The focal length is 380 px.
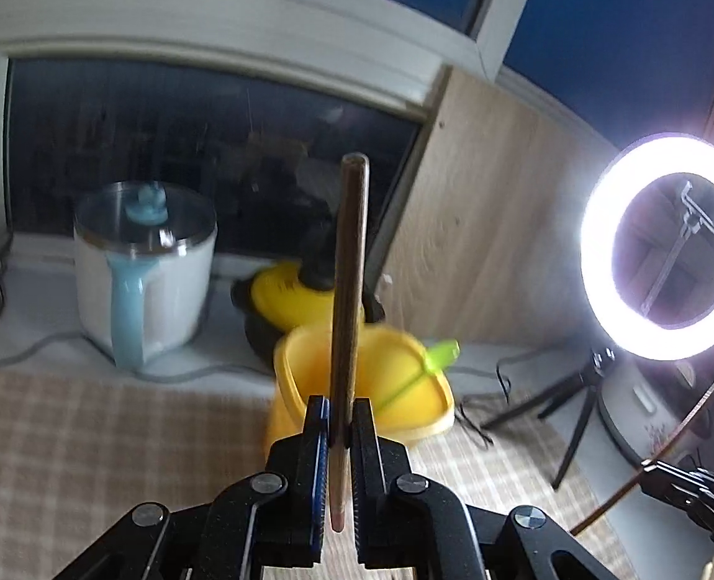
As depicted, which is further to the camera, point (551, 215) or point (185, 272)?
point (551, 215)

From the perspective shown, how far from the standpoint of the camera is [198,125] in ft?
1.519

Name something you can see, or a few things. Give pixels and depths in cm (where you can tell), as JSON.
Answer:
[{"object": "yellow pot", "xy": [292, 292], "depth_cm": 43.8}, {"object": "glass lid", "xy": [111, 217]}, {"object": "yellow plastic bin", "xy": [385, 379], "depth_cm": 37.3}, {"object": "green utensil", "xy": [428, 364], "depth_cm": 34.6}, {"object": "tripod", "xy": [673, 246]}, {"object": "wooden chopstick", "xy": [349, 292]}]

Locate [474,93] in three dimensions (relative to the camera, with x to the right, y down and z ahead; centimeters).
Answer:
(16.1, -26.6, 45.3)

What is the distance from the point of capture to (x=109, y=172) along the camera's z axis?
1.495 feet

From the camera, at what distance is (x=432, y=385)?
0.336m

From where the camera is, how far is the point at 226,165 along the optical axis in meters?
0.513

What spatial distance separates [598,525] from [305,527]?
570 millimetres

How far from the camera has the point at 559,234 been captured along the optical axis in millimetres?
623

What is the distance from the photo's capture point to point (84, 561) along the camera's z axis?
0.139 ft

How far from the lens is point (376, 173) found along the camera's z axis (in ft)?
1.925

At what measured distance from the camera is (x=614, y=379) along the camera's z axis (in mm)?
616

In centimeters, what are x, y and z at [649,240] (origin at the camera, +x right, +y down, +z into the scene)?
(33.5, -6.2, 34.3)

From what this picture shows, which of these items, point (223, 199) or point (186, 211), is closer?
point (186, 211)

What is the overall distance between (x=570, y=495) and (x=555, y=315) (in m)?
0.397

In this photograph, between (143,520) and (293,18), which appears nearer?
(143,520)

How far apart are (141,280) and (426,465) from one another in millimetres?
370

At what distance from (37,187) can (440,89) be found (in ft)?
1.982
